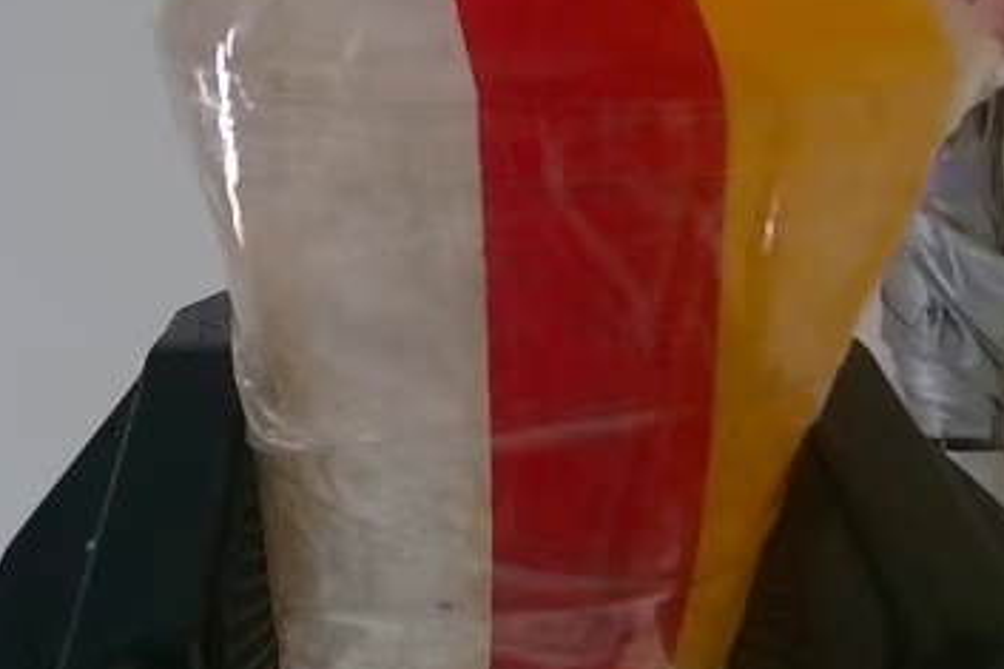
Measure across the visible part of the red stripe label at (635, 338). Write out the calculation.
True span ≈ 1.2 cm
Edges: (491, 344), (716, 336)
Span in the image = sqrt((716 - 491)^2 + (344 - 336)^2) = 225 px
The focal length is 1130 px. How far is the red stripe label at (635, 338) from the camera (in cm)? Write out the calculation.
Depth = focal length * true span / span in the image = 1130 * 1.2 / 225 = 6.0 cm
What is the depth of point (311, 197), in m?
0.06
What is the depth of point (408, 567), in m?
0.07
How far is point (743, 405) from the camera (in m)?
0.07
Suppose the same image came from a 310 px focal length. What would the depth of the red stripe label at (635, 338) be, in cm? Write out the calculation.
Depth = focal length * true span / span in the image = 310 * 1.2 / 225 = 1.7 cm
